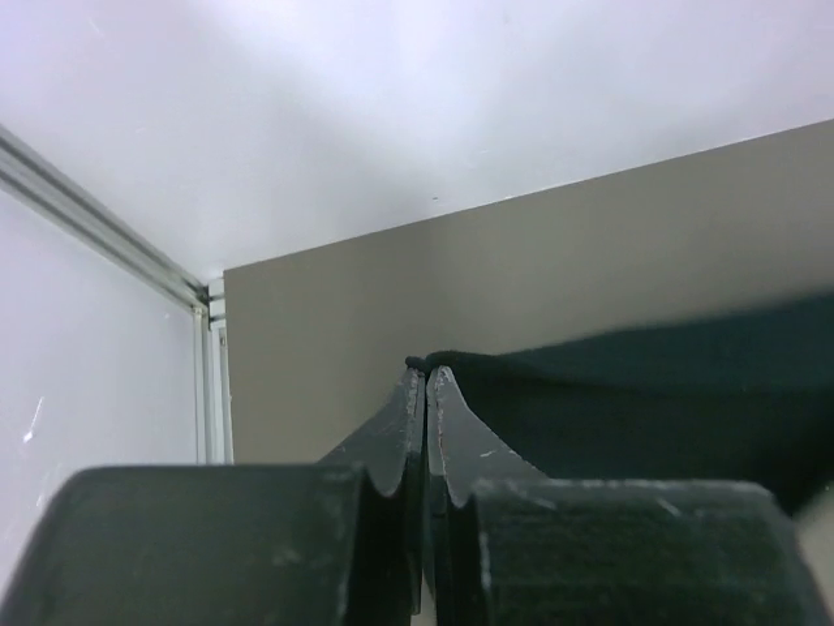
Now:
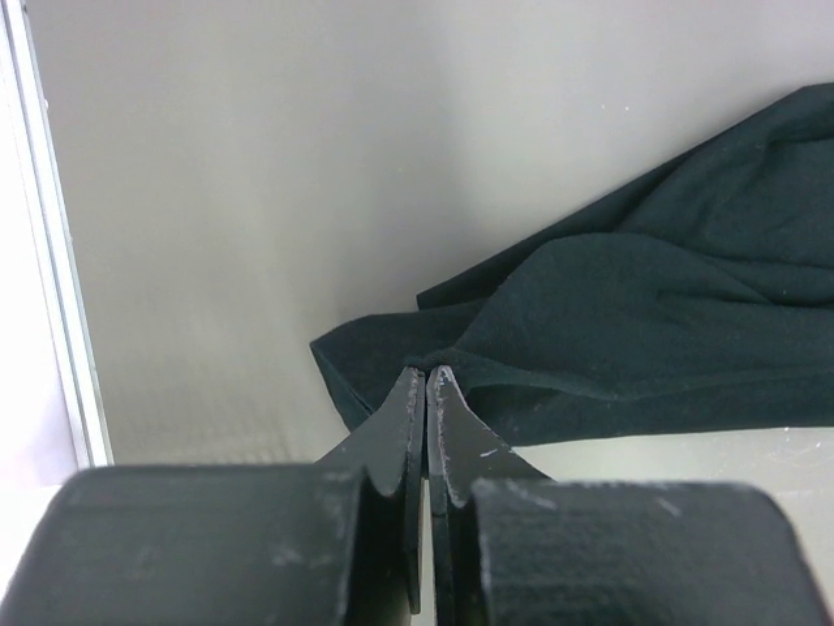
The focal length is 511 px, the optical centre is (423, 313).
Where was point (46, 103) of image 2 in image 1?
[230, 396]
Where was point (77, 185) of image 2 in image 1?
[243, 445]
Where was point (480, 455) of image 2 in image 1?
on the gripper
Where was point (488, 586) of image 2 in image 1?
on the gripper
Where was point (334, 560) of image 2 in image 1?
on the gripper
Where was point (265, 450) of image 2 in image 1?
out of view
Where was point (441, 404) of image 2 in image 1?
on the gripper
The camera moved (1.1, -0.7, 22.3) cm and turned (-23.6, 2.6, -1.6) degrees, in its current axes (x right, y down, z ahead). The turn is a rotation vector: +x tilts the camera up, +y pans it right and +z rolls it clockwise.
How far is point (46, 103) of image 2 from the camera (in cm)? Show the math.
In image 1: (230, 396)
Lens distortion: small
Corrected for the turn = (230, 396) rotated by (23.6, -2.6, 1.6) degrees = (199, 175)
Disparity in x = 199 - 46 = 153 px
Pixels from centre = 199 - 423 = -224 px
Depth = (focal length · move right - pixels from centre · move ahead) / disparity = (511 · 1.1 - (-224) · 22.3) / 153 = (562.1 - (-4995.2)) / 153 = 5557.3 / 153 = 36.3 cm
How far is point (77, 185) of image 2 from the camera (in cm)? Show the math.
In image 1: (243, 445)
Lens distortion: small
Corrected for the turn = (243, 445) rotated by (23.6, -2.6, 1.6) degrees = (219, 226)
Disparity in x = 219 - 77 = 142 px
Pixels from centre = 219 - 423 = -204 px
Depth = (focal length · move right - pixels from centre · move ahead) / disparity = (511 · 1.1 - (-204) · 22.3) / 142 = (562.1 - (-4549.2)) / 142 = 5111.3 / 142 = 36.0 cm
